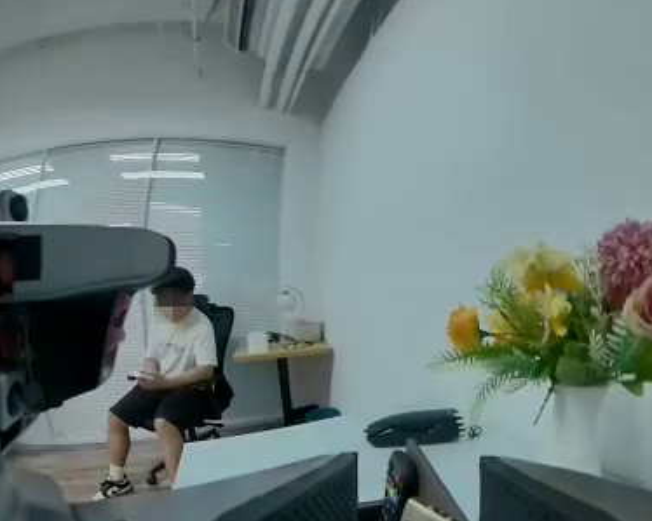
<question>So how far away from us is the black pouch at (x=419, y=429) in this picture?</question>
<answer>Approx. 391 millimetres.</answer>
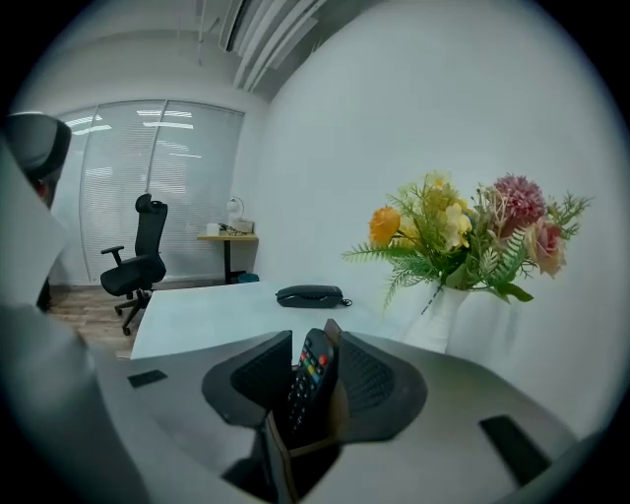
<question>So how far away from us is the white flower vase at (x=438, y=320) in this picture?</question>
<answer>Approx. 157 millimetres.</answer>
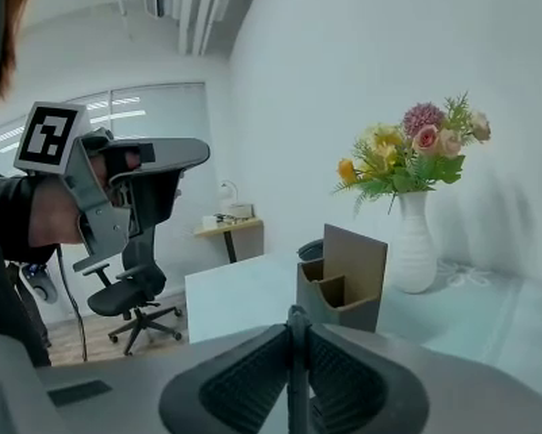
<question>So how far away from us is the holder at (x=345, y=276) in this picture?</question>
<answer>Approx. 274 millimetres.</answer>
